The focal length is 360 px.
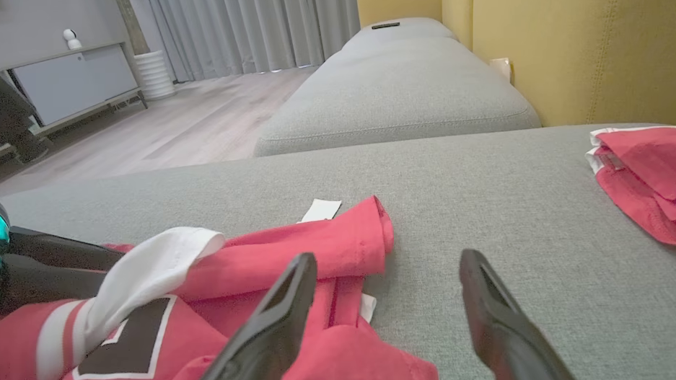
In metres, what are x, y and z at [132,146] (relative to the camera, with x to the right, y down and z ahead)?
(-1.148, -0.239, 2.177)

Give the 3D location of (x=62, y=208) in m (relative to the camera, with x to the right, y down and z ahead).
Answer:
(-0.312, 0.022, 0.436)

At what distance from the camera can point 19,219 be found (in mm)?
430

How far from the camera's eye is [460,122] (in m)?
0.623

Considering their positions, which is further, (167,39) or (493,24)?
(167,39)

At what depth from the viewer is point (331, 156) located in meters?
0.436

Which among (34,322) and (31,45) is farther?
(31,45)

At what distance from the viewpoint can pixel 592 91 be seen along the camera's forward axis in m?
0.524

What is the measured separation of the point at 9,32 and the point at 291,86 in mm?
1759

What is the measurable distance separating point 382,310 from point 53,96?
277.9 cm

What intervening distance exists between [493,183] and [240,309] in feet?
0.748

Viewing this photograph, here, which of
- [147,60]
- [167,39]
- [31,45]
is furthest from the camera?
[167,39]

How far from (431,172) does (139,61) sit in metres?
3.465

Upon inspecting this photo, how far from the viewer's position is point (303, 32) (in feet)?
12.291

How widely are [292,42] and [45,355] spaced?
3964 millimetres

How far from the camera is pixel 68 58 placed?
244.9 centimetres

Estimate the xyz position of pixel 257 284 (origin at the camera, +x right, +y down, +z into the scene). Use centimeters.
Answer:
(-4.5, 5.3, 20.1)

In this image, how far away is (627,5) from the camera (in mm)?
454

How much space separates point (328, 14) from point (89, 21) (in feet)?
6.411

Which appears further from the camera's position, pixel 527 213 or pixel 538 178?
pixel 538 178

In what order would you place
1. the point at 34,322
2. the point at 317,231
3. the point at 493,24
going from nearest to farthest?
the point at 34,322 → the point at 317,231 → the point at 493,24

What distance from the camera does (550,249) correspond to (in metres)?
0.216

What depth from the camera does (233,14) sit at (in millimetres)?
3784
